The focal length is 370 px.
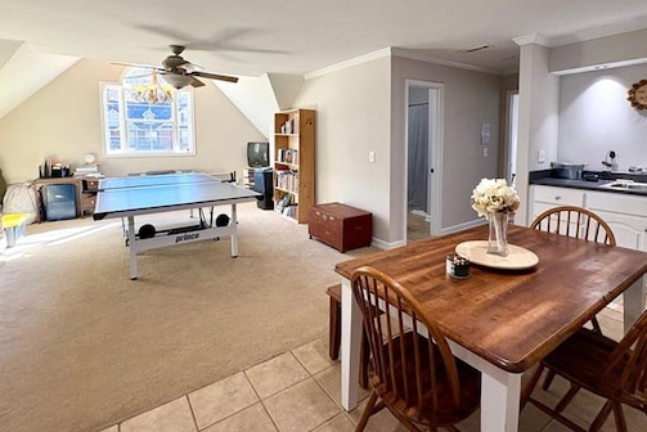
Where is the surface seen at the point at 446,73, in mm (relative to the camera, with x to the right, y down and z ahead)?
(1545, -1778, 4458)

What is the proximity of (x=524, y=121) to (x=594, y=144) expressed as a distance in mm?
770

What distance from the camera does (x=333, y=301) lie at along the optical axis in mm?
2139

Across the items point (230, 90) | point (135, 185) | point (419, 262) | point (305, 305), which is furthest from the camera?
point (230, 90)

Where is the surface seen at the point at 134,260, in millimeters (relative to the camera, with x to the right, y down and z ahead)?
(-1761, 407, 3524)

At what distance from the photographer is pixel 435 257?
1.78 m

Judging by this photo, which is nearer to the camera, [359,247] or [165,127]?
[359,247]

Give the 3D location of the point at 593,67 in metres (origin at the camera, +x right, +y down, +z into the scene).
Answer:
(2.45, -1.35, 3.19)

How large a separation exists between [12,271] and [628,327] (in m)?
5.00

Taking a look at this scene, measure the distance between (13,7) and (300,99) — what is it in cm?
358

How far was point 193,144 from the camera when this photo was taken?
7282 millimetres

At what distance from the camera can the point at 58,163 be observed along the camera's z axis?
622 cm

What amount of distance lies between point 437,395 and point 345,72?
4197 mm

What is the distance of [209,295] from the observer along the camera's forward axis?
316 cm

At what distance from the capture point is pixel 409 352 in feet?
5.13

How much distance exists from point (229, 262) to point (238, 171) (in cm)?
427

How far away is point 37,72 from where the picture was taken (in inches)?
192

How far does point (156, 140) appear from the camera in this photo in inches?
278

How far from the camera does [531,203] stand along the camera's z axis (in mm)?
3457

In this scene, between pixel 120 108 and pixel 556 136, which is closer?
pixel 556 136

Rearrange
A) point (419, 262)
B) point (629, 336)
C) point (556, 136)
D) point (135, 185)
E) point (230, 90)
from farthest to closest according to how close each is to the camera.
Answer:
point (230, 90)
point (135, 185)
point (556, 136)
point (419, 262)
point (629, 336)

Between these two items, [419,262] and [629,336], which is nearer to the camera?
[629,336]

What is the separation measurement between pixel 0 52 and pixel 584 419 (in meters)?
5.50
